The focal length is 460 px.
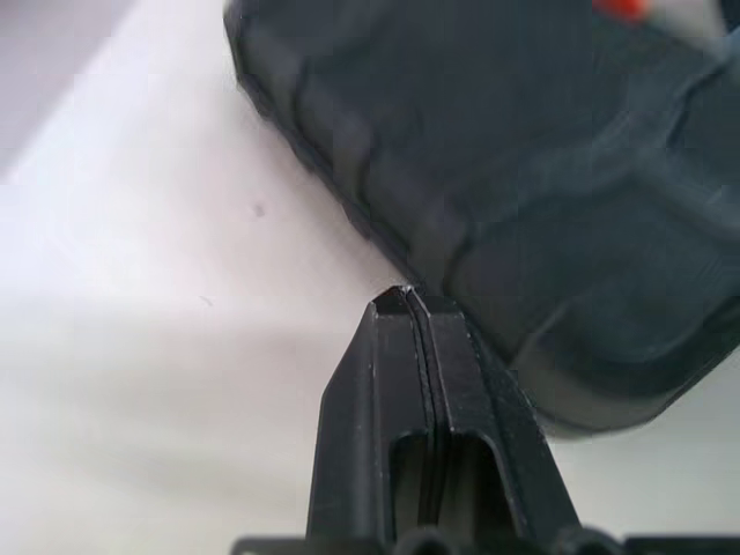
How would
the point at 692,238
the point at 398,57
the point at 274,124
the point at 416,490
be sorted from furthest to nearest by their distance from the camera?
1. the point at 274,124
2. the point at 398,57
3. the point at 692,238
4. the point at 416,490

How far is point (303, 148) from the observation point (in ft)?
0.602

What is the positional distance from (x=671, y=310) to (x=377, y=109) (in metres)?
0.107

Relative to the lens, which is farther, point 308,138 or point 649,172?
point 308,138

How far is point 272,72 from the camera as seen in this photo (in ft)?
0.591

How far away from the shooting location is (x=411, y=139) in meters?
0.148

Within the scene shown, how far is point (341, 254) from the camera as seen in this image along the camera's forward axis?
172 mm

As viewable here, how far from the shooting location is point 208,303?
16.5 cm

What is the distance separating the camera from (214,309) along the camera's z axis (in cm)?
16.3

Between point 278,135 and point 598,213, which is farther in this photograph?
point 278,135

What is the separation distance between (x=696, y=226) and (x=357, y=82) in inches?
4.56

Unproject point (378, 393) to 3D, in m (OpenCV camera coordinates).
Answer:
(0.001, 0.015, 0.062)

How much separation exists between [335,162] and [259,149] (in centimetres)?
5.6

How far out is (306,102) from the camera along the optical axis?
0.168 meters

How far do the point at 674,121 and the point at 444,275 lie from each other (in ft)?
0.296

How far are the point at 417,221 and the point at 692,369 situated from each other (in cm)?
8.3

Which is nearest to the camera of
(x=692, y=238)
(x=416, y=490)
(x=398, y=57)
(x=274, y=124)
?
(x=416, y=490)

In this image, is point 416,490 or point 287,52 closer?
point 416,490

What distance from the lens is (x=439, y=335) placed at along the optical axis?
72 mm

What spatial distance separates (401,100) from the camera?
157 mm

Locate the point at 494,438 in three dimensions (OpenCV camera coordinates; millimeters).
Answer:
(16, 20, 58)

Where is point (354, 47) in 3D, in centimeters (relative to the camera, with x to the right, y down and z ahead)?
(-0.6, -8.7, 17.1)

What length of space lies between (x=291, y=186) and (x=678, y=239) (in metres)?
0.137
